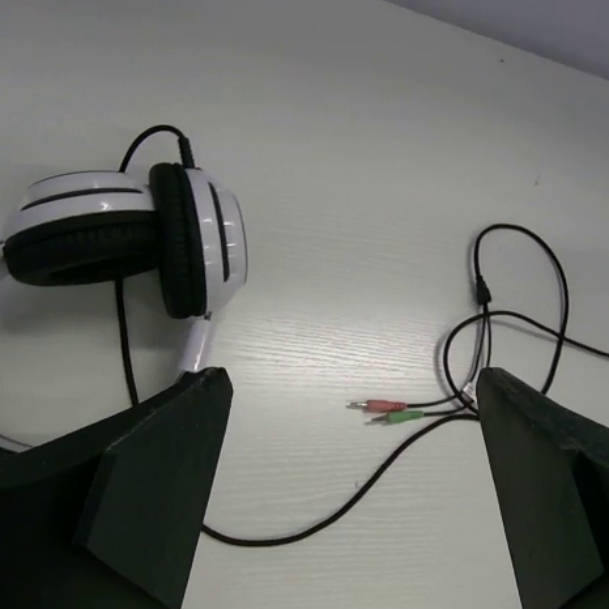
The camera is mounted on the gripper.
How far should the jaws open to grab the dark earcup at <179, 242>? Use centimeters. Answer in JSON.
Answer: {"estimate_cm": 2}
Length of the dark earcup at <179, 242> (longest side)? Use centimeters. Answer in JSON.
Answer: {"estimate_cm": 9}
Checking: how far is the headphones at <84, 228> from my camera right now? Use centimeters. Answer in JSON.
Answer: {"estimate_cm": 28}
